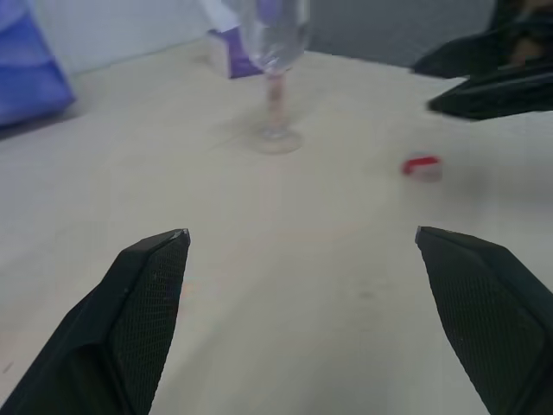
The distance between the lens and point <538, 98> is 191 mm.
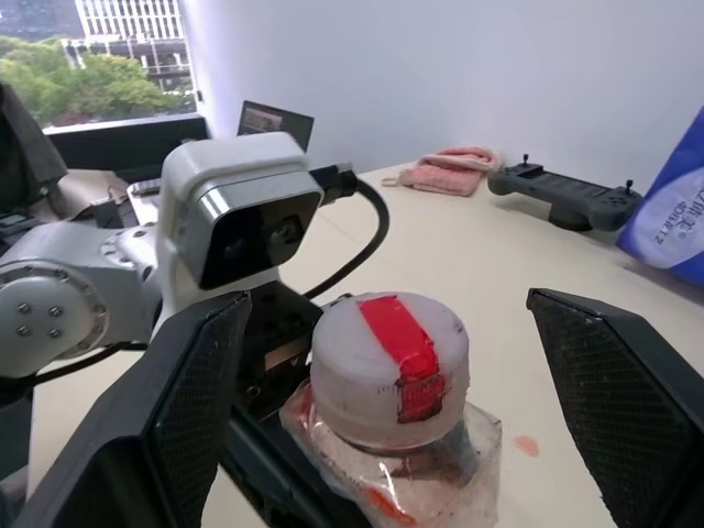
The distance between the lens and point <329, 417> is 95 mm.
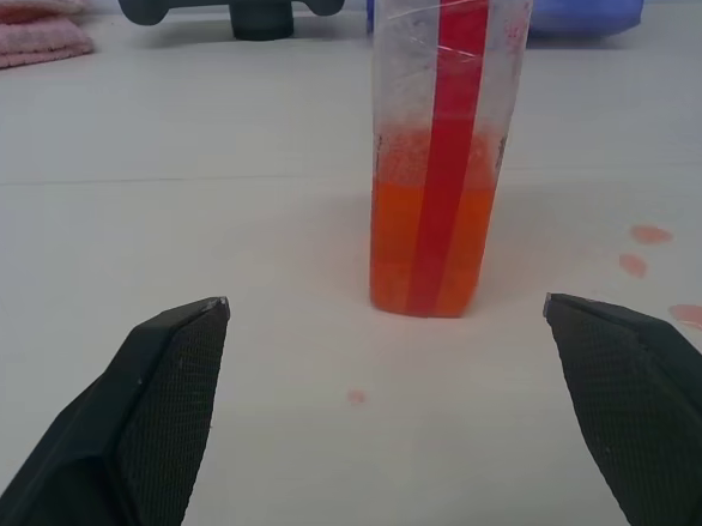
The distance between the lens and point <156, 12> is 434 mm.
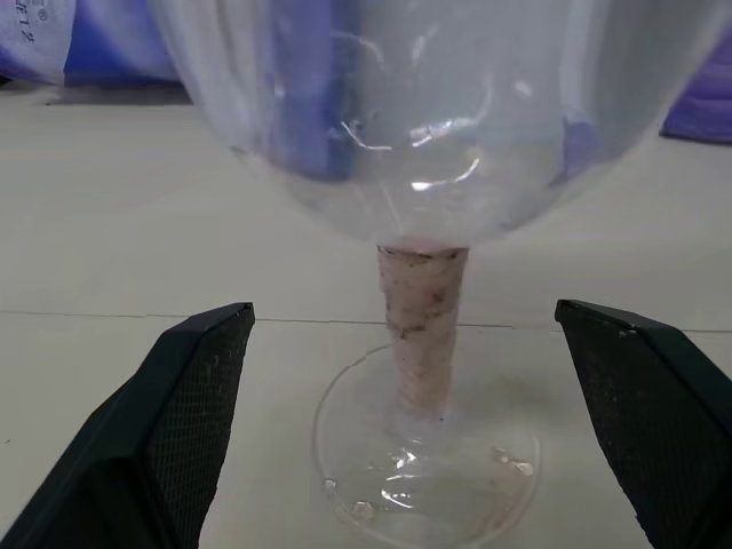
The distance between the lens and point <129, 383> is 65 mm.
